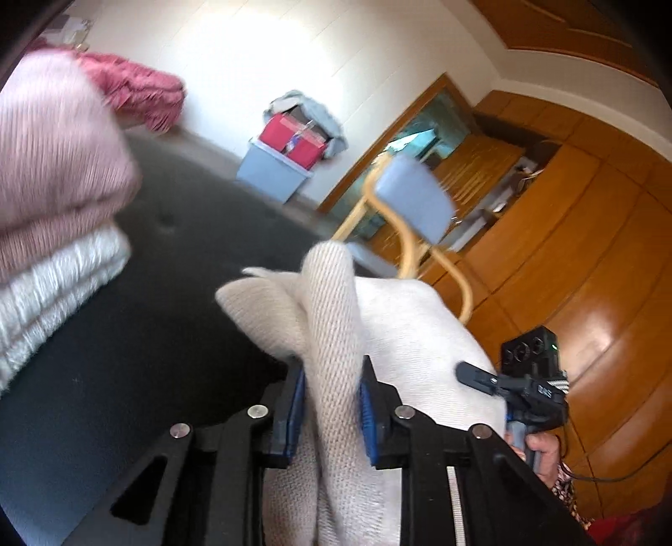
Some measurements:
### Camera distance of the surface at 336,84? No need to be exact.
Roughly 173 centimetres

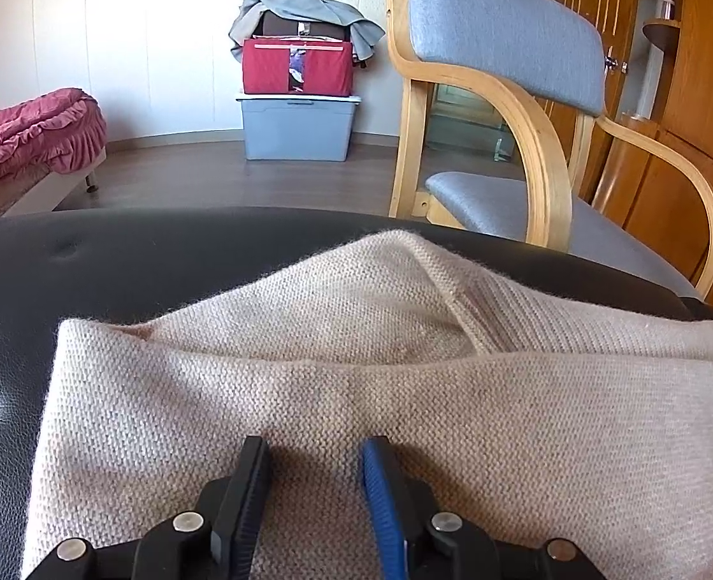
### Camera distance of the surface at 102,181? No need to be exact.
Roughly 162 centimetres

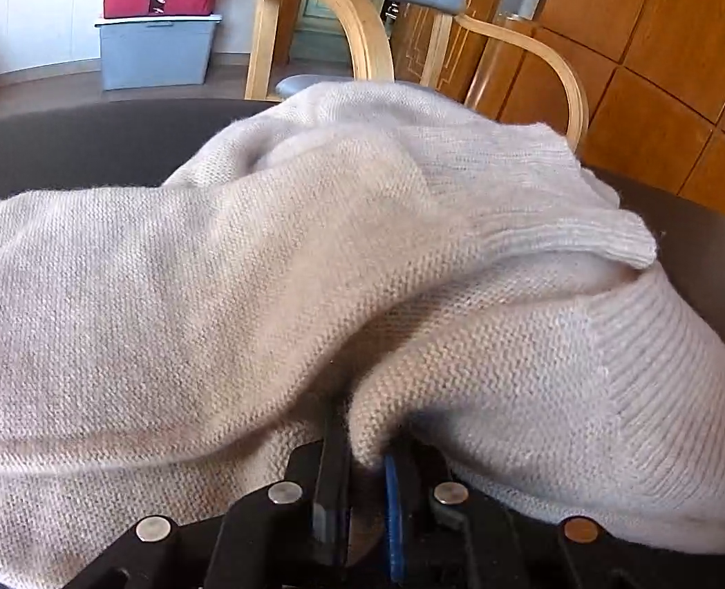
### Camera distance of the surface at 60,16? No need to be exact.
Roughly 139 centimetres

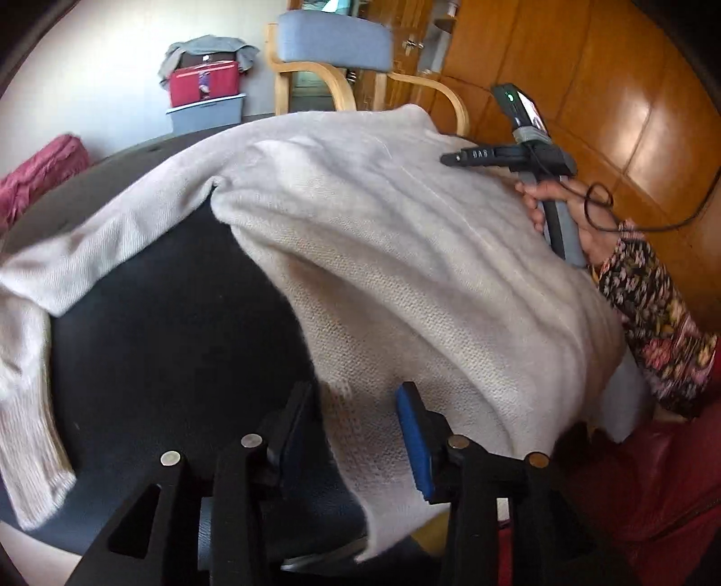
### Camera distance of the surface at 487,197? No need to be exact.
Roughly 27 centimetres

